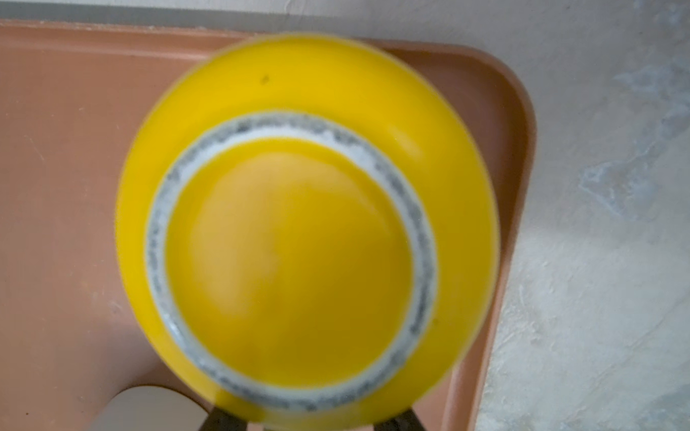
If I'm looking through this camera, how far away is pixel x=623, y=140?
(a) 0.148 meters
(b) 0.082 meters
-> a
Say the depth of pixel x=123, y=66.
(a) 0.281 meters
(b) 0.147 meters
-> b
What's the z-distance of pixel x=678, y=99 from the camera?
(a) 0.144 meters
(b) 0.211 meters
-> a
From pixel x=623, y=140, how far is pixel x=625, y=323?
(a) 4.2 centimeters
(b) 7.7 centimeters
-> b
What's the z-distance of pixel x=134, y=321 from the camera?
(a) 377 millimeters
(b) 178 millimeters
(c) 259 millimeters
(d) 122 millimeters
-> b
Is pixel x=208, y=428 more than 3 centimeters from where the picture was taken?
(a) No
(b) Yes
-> b
